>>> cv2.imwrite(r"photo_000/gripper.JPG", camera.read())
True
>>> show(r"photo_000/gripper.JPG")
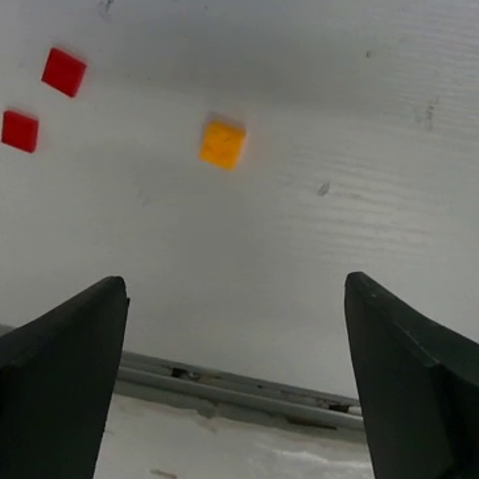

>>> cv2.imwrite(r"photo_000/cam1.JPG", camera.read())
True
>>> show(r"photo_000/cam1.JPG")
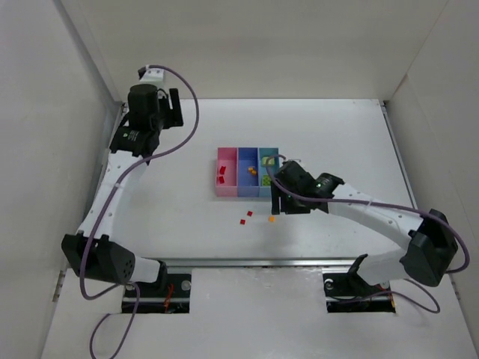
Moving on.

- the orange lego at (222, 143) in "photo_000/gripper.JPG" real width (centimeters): 2
